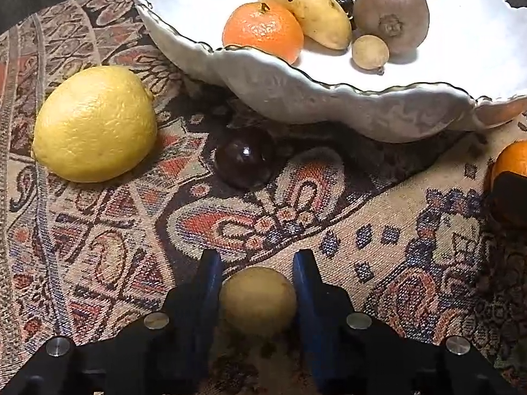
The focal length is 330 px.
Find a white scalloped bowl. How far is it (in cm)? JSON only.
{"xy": [481, 65], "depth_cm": 18.9}
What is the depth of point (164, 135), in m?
0.177
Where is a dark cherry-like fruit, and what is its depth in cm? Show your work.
Pixel: (244, 160)
Edges: (241, 189), (247, 127)
Apparent span = sqrt((247 - 241)^2 + (189 - 127)^2) = 62 px
True span ≈ 2.8 cm
Distance from the camera = focal length * true span / apparent span = 330 * 2.8 / 62 = 14.9 cm
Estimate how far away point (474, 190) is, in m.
0.149
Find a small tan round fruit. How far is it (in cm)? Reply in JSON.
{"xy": [259, 301], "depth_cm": 10.2}
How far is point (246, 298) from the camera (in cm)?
10.3
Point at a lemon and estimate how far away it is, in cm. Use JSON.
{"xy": [97, 128], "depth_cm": 12.8}
